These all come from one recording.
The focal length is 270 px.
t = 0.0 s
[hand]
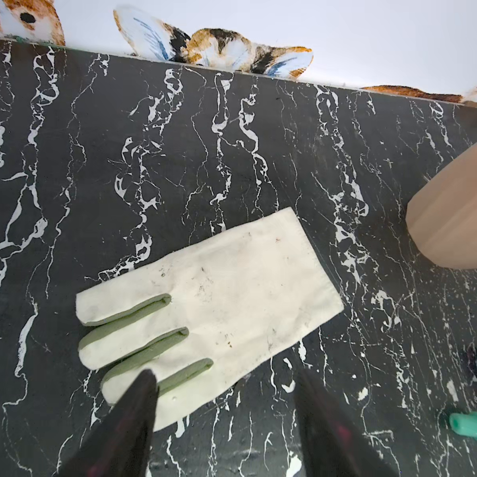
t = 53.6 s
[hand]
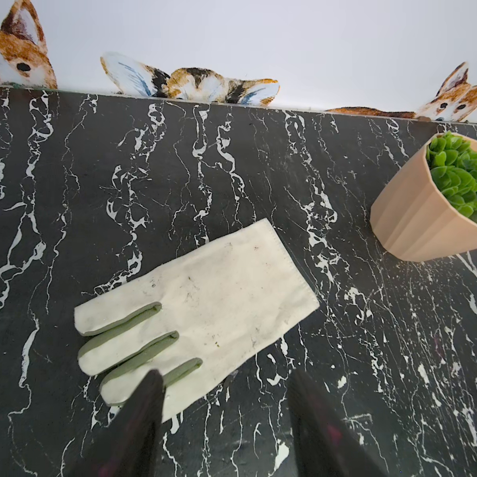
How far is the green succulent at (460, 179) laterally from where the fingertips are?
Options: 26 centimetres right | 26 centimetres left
26 centimetres right
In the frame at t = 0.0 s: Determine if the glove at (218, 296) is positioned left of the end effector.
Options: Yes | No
Yes
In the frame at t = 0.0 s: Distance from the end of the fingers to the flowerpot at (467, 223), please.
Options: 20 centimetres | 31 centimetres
31 centimetres
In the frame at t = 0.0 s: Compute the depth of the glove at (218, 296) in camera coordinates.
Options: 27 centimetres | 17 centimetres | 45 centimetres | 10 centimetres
27 centimetres
